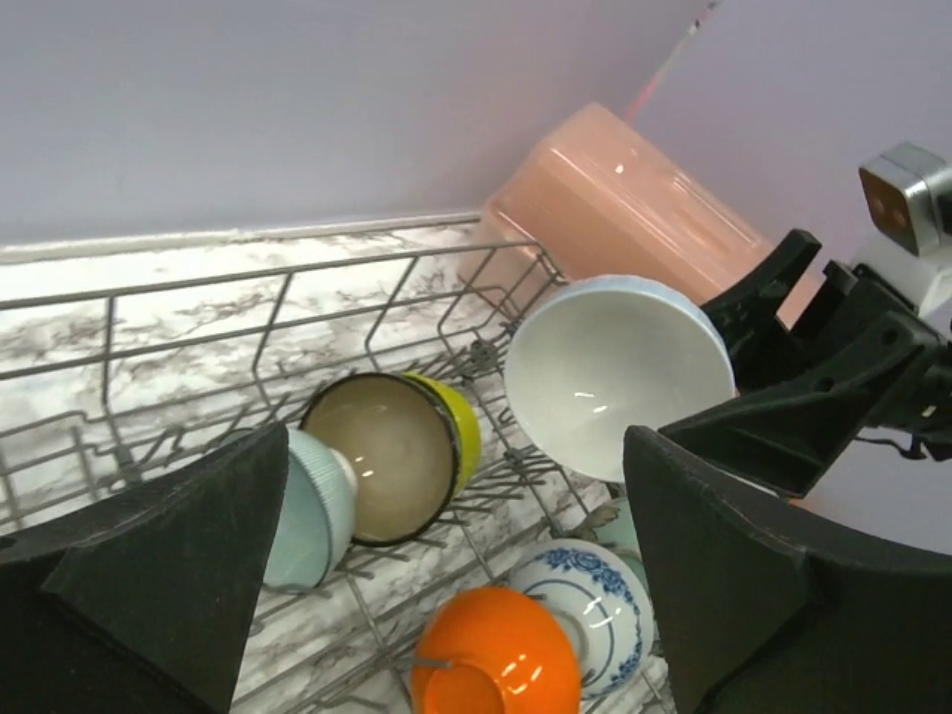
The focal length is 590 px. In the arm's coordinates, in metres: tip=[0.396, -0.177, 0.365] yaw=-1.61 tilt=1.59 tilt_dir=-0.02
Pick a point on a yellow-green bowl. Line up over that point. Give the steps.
Yellow-green bowl: pixel (464, 417)
Spot straight below the gripper: (230, 702)
Error right in the picture ≈ 0.100 m
Error up in the picture ≈ 0.177 m
Picture right, in the arm's axes = (cos(yaw), sin(yaw)) = (cos(-1.61), sin(-1.61)) = (-0.039, -0.999)
Picture up, in the arm's axes = (-sin(yaw), cos(yaw)) = (0.999, -0.039)
Move = error right × picture right + error up × picture up = 0.100 × (-0.039, -0.999) + 0.177 × (0.999, -0.039) = (0.173, -0.107) m
Target = tip + move = (0.396, -0.177) + (0.173, -0.107) = (0.569, -0.284) m
Distance to move = √(0.173² + (-0.107)²) = 0.203 m
Lined up to begin with (within 0.02 m)? 0.203 ≥ 0.02, so no
